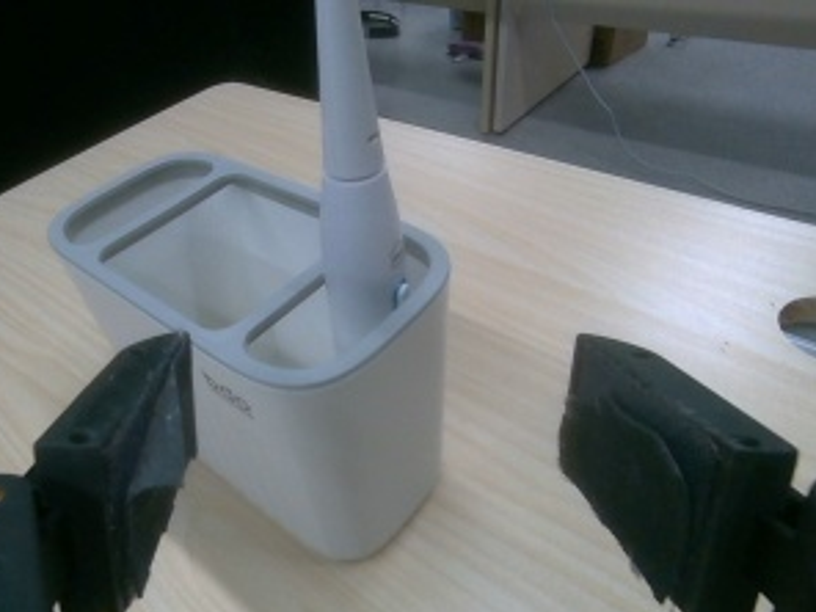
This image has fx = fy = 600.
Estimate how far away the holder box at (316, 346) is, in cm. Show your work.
Physical size ≈ 17.4 cm
Endpoints: (173, 159), (427, 492)
Size in the image = √((427 − 173)² + (492 − 159)²) = 419 px
Depth = focal length × physical size ÷ size in the image = 600 × 17.4 ÷ 419 = 24.9 cm
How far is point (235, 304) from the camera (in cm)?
29.6
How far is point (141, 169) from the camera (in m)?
0.253
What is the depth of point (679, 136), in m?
1.702
